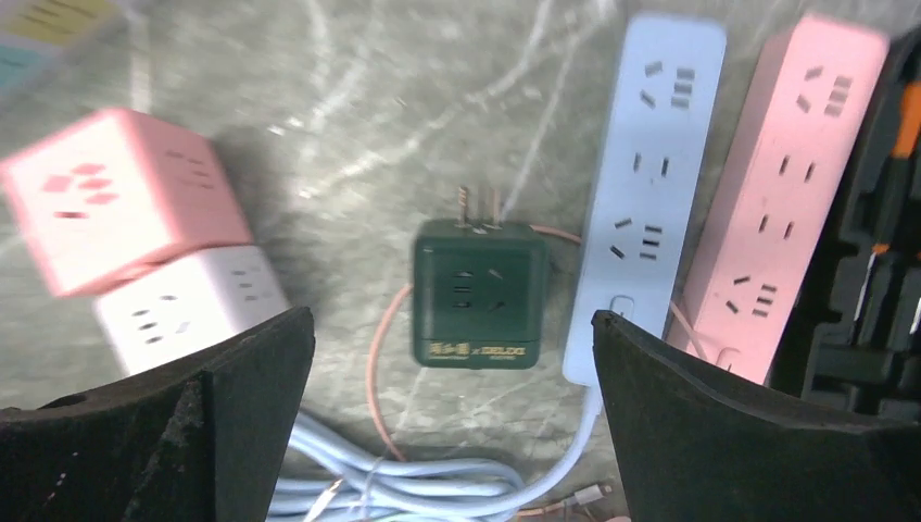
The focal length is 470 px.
If you want to line up with the blue power strip near (645, 185), is it a left or a right move?
A. left
B. right
B. right
In this wrist-cam shot, is the pink strip near (784, 185) right of the fingers?
A. Yes
B. No
A. Yes
How close are the fingertips to the green plug cube near (479, 291), distance-wise?
A. 4 inches
B. 2 inches
C. 8 inches
D. 18 inches
B. 2 inches
